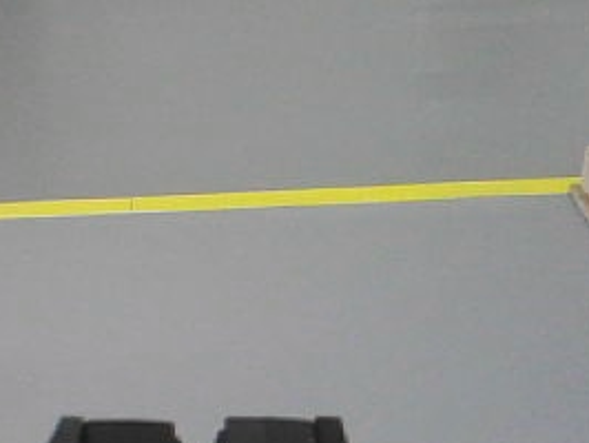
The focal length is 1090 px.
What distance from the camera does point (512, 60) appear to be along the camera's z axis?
93.31 inches

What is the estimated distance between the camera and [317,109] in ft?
7.154

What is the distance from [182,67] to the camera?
7.710ft

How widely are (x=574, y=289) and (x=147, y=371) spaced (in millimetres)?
648

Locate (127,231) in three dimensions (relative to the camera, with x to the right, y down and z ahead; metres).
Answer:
(-0.276, 0.016, 1.793)

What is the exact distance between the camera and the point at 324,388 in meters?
1.465

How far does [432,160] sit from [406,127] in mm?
137

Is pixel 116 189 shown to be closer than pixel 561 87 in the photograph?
Yes

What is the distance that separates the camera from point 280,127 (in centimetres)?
211.4

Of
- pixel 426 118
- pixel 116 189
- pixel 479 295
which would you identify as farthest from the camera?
pixel 426 118

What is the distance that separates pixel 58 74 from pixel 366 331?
3.505ft

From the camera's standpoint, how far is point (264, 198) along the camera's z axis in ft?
6.205

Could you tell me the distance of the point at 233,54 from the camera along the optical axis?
2408 mm

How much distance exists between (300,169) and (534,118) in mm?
488

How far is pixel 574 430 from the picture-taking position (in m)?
1.411

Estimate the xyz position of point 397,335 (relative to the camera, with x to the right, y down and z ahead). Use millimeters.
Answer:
(144, 161, 1568)

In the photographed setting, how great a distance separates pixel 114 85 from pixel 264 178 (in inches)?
19.96

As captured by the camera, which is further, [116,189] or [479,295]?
[116,189]

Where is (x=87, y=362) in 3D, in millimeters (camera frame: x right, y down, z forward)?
(-288, 196, 1507)

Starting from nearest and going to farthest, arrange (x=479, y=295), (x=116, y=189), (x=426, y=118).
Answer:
(x=479, y=295) < (x=116, y=189) < (x=426, y=118)

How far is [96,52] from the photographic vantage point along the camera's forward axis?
2.423 m

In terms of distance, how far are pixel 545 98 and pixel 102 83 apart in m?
0.900
